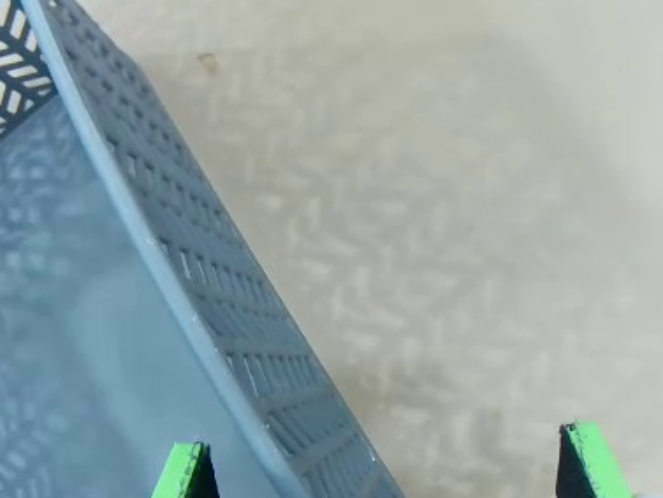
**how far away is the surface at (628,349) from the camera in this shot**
23.0 centimeters, roughly.

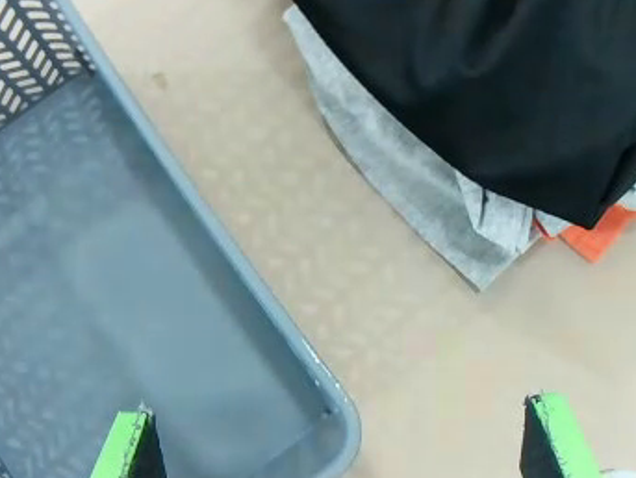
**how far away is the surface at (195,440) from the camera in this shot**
39.4 centimeters, roughly.

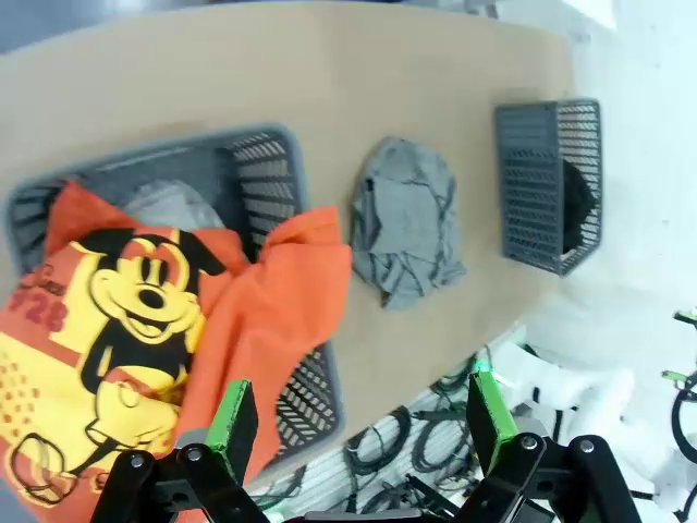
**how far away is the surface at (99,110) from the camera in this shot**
29.8 centimeters, roughly.

